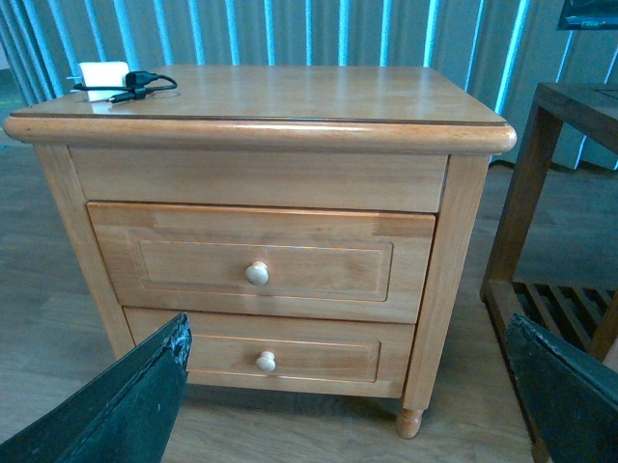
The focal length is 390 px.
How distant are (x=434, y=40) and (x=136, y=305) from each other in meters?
1.42

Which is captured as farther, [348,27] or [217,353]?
[348,27]

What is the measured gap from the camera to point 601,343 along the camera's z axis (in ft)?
1.43

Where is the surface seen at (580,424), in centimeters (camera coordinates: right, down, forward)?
(5.2, 3.6, 7.2)

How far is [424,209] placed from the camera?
1.264ft

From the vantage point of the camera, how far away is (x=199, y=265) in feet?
1.46

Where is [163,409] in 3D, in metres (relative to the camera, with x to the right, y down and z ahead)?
(-0.033, 0.040, 0.087)

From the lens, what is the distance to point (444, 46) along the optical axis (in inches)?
56.39

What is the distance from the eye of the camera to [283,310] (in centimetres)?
47.0

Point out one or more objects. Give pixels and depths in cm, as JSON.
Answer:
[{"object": "pale round knob", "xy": [257, 273], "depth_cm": 42.3}, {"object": "charger", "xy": [104, 76], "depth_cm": 40.0}, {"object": "dark wooden side table", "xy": [523, 198], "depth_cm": 74.9}]

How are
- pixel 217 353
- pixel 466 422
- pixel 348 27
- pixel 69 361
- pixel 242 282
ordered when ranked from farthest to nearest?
pixel 348 27, pixel 69 361, pixel 466 422, pixel 217 353, pixel 242 282

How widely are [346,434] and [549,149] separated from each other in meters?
0.61

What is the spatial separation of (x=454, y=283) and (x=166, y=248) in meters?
0.33

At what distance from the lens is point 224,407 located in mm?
657

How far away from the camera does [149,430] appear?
0.08 m

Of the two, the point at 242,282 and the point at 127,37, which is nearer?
the point at 242,282

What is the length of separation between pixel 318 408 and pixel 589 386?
25.23 inches

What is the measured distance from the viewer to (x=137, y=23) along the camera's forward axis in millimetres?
1543
